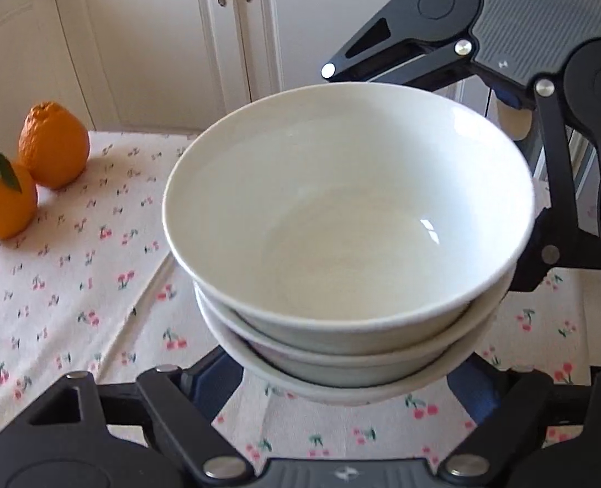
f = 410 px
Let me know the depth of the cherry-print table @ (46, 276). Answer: About 30.2 centimetres.
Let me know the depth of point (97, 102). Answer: About 119.8 centimetres.
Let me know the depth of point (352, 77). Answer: About 18.2 centimetres.
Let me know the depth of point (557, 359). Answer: About 20.5 centimetres.
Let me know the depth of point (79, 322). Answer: About 26.5 centimetres.
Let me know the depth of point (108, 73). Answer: About 109.5 centimetres.
